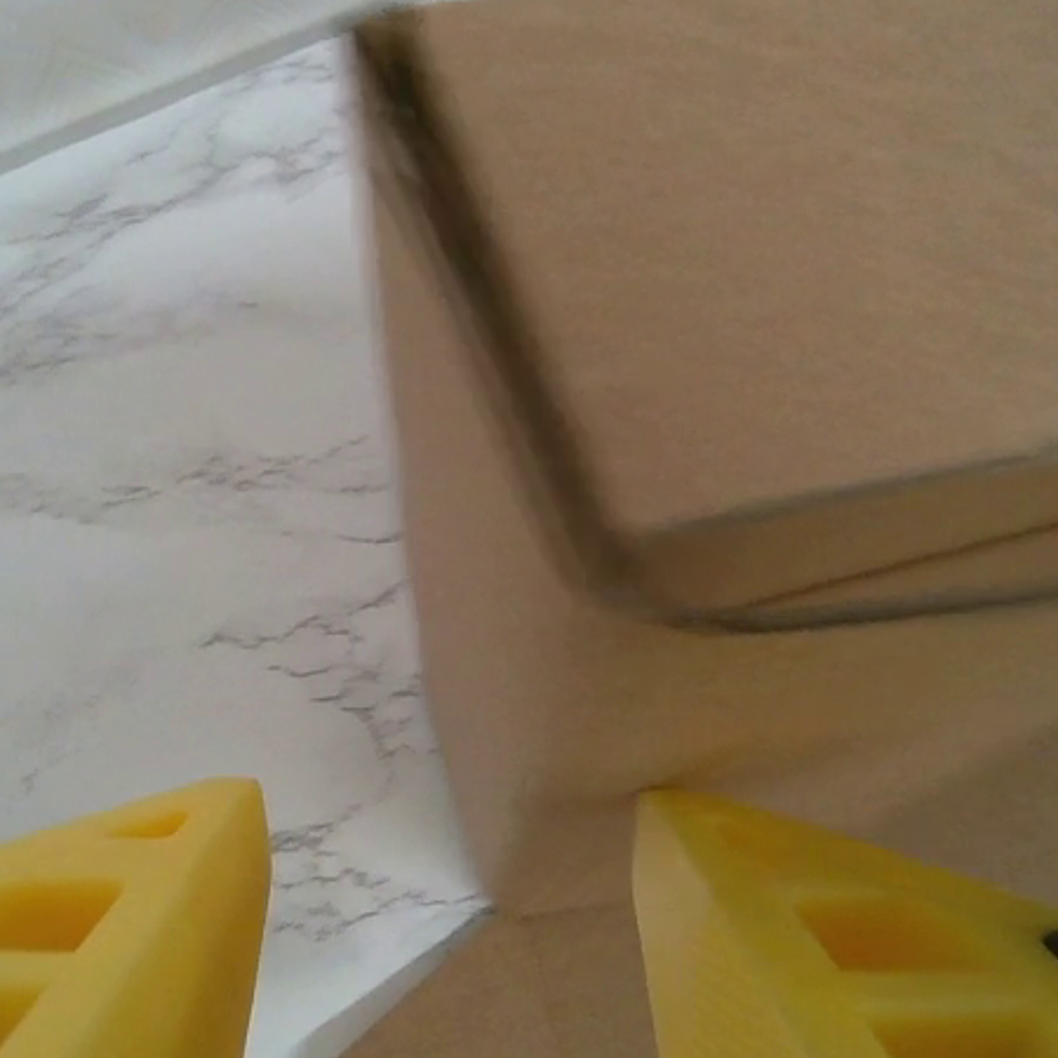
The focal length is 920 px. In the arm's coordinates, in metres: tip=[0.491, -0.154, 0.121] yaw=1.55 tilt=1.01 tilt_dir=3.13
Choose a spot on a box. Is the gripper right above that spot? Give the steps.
Box: at (793, 311)
Where the gripper would land: (468, 936)
Gap right in the image ≈ 0.024 m
Gap up in the image ≈ 0.022 m
Image right, in the arm's axes = (cos(yaw), sin(yaw)) = (cos(1.55), sin(1.55)) = (0.021, 1.000)
Image up, in the arm's axes = (-sin(yaw), cos(yaw)) = (-1.000, 0.021)
Move = gap right × image right + gap up × image up = 0.024 × (0.021, 1.000) + 0.022 × (-1.000, 0.021) = (-0.021, 0.024) m
New position = tip + move = (0.491, -0.154) + (-0.021, 0.024) = (0.470, -0.130) m
Distance to move = √((-0.021)² + 0.024²) = 0.032 m
Lined up (within 0.02 m)? 0.032 ≥ 0.02, so no
